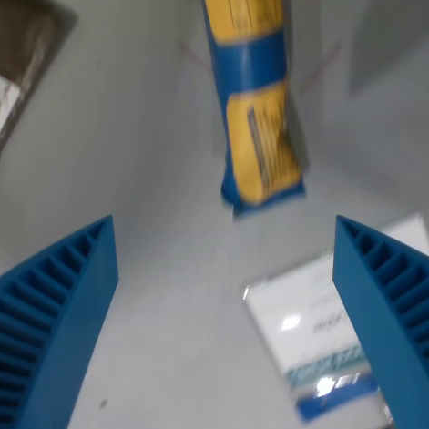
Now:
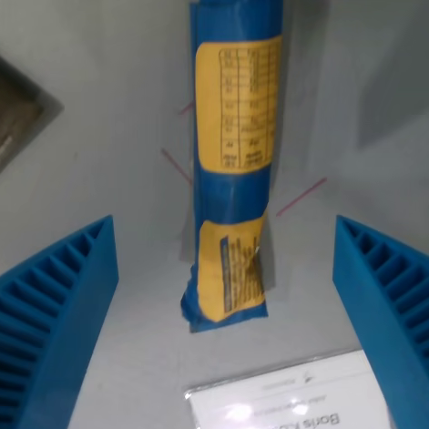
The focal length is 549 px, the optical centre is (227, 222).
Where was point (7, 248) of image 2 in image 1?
[52, 169]
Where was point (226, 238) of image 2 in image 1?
[252, 109]
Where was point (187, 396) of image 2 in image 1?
[245, 293]
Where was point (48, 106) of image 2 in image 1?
[65, 15]
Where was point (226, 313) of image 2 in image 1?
[265, 189]
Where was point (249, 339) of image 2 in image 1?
[293, 226]
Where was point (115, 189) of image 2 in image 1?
[140, 93]
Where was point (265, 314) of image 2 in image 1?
[303, 193]
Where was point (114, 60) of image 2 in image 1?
out of view
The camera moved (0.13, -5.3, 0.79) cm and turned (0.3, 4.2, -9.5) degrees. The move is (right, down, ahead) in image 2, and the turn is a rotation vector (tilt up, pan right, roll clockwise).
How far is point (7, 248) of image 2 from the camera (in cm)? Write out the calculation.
Match in image 1: (52, 169)
Lens distortion: small
Without the rotation = (52, 169) rotated by (-0.3, -4.2, 9.5) degrees = (18, 138)
Disparity in y = 138 − 248 = -110 px
Pixels from centre = 138 − 222 = -84 px
Depth = (focal length × move down − pixels from centre × move ahead) ÷ disparity = (549 × (-5.3) − (-84) × 0.79) ÷ (-110) = (-2909.7 − (-66.36)) ÷ (-110) = -2843.34 ÷ (-110) = 25.8 cm
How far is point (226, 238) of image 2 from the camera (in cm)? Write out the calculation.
Match in image 1: (252, 109)
Lens distortion: small
Without the rotation = (252, 109) rotated by (-0.3, -4.2, 9.5) degrees = (230, 115)
Disparity in y = 115 − 238 = -123 px
Pixels from centre = 115 − 222 = -107 px
Depth = (focal length × move down − pixels from centre × move ahead) ÷ disparity = (549 × (-5.3) − (-107) × 0.79) ÷ (-123) = (-2909.7 − (-84.53)) ÷ (-123) = -2825.17 ÷ (-123) = 23.0 cm
